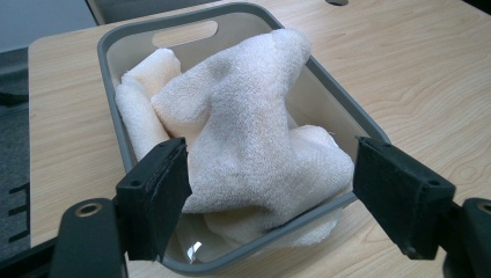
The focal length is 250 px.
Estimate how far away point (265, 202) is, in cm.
13.9
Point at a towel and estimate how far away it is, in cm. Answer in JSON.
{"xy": [268, 169], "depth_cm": 13.5}
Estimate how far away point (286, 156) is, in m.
0.135
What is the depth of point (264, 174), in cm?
13.6
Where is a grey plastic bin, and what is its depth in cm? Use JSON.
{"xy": [321, 105], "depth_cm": 25.8}
